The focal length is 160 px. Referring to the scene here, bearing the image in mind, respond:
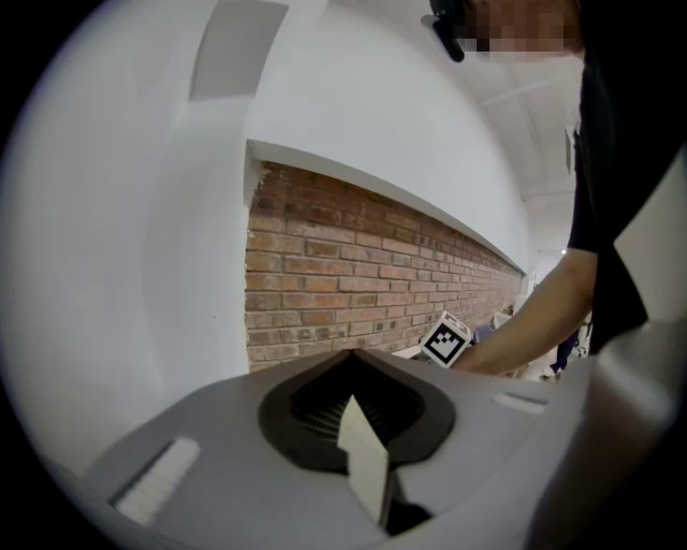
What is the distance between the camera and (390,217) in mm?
645

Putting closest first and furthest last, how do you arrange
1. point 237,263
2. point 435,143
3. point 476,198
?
point 237,263 < point 435,143 < point 476,198

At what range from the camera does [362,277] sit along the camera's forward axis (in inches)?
24.06

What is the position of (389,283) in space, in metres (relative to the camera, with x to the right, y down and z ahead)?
(0.189, 0.034, 0.675)

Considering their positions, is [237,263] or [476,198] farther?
[476,198]

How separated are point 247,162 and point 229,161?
4.06 inches

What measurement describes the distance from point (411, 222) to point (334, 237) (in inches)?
15.73

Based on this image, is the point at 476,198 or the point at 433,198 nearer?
the point at 433,198

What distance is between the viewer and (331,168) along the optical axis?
1.309 ft

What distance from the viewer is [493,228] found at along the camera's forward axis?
3.016 feet

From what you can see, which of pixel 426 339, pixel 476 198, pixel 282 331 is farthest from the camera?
pixel 476 198

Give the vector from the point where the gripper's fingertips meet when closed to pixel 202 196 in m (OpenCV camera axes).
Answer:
(-0.258, -0.193, 0.103)

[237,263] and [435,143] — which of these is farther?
[435,143]

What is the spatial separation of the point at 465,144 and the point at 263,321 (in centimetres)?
136.7

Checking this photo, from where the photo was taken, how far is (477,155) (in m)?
0.763

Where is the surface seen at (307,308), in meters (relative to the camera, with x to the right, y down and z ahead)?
(-0.124, 0.113, 0.526)

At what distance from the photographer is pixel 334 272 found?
557mm

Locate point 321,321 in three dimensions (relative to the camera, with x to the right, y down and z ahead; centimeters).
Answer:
(-8.2, 16.4, 55.3)

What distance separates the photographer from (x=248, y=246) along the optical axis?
1.404 ft

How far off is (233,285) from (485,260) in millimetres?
1806

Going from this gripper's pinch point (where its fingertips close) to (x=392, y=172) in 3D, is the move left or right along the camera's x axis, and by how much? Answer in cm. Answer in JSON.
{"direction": "right", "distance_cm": 14.0}

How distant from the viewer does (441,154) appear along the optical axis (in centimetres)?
55.9

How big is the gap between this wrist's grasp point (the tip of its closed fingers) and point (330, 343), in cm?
51.1

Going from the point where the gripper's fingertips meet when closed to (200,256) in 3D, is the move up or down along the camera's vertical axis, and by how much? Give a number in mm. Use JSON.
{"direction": "up", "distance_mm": 85}

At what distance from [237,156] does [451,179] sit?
0.813 m

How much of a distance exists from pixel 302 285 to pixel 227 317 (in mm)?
245

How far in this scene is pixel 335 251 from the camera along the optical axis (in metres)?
0.552
